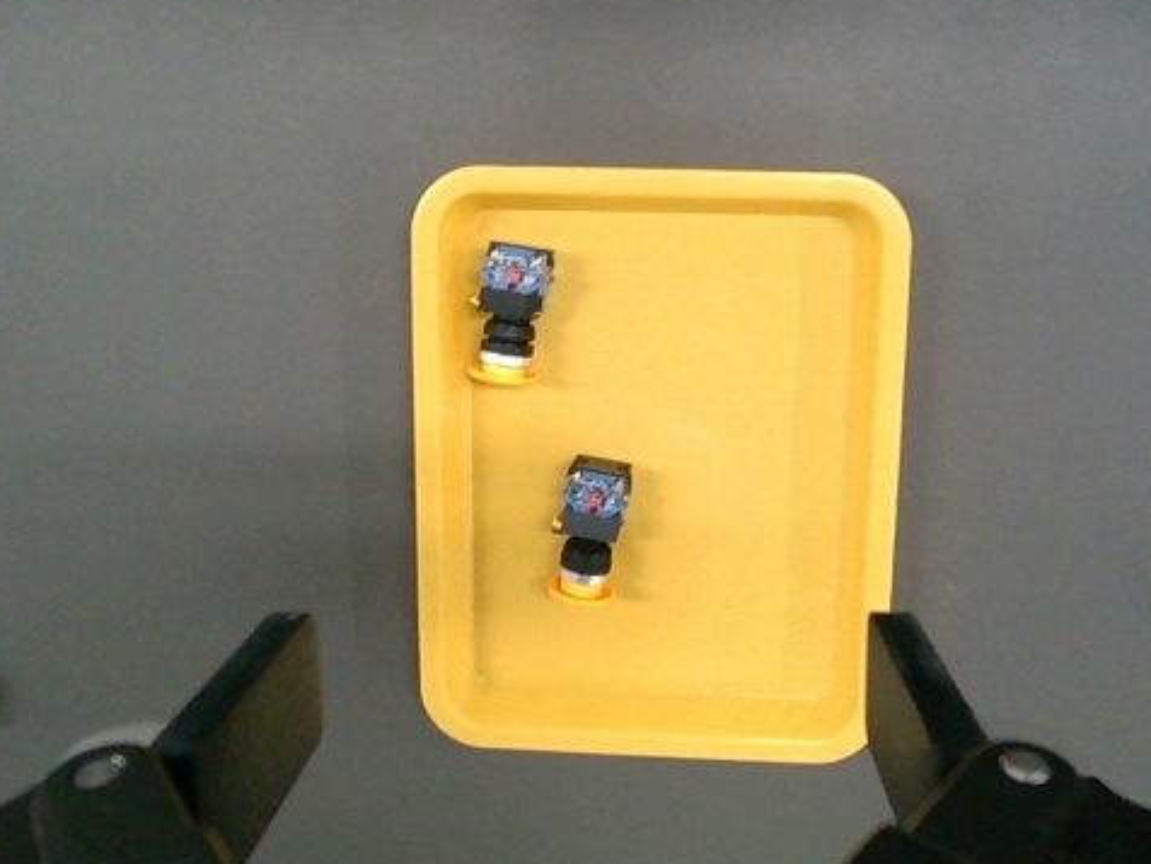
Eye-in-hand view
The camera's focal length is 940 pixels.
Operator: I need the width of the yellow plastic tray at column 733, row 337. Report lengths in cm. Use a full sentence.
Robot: For the yellow plastic tray at column 733, row 337, the width is 26.3 cm.
